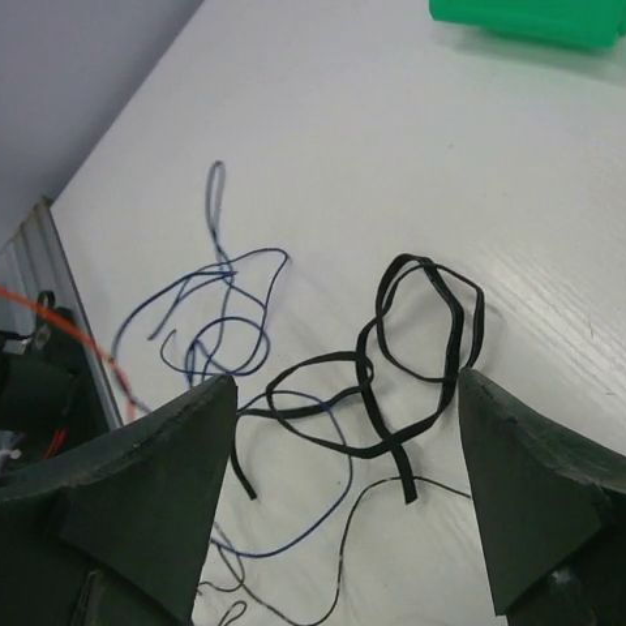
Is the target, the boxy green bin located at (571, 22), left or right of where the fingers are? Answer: right
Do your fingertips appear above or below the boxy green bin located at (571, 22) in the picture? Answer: below
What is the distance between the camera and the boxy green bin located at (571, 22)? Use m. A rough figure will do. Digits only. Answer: 0.25
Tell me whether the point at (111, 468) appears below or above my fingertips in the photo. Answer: below
